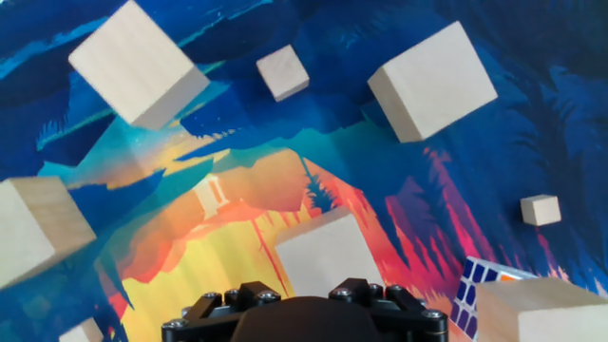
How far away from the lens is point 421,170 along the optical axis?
354mm

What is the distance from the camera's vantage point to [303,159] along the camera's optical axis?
35.2cm

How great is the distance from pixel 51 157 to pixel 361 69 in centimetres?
25.9

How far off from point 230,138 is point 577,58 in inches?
11.50

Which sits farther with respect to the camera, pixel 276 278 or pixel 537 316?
pixel 276 278

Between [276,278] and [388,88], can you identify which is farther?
[276,278]

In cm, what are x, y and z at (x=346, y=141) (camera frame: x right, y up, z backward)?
(3.2, 3.0, -35.2)

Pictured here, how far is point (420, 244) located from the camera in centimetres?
35.7

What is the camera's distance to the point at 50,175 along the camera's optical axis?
1.136 ft

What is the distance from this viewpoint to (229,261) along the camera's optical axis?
1.158 ft

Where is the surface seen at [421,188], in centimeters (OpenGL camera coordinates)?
(9.4, -0.9, -35.5)

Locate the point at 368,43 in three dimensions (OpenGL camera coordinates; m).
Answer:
(0.049, 0.109, -0.349)

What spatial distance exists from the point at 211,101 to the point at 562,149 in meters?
0.292

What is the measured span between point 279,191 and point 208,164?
6.2cm

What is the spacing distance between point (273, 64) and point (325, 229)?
12.8cm

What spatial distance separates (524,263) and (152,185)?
315 millimetres

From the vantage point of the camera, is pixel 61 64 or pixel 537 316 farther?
pixel 61 64

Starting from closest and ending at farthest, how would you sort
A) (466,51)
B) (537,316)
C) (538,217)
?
(537,316)
(466,51)
(538,217)

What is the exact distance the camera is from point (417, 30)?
0.349 metres

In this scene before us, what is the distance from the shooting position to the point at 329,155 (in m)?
0.352

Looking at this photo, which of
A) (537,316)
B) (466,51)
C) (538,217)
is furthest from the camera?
(538,217)

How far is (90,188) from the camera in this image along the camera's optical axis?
0.348m

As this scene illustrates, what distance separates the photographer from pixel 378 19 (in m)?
0.348
